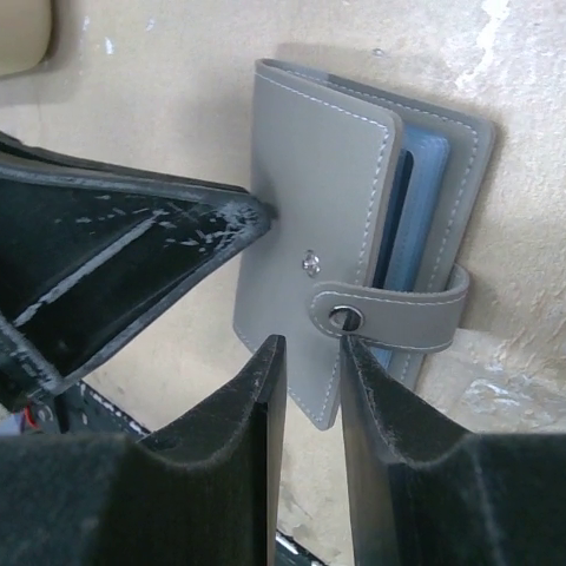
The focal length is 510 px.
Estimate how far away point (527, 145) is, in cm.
13.0
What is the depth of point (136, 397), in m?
0.336
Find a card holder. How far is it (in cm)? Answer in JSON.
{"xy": [330, 123], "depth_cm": 14.2}
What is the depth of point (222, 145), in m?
0.206
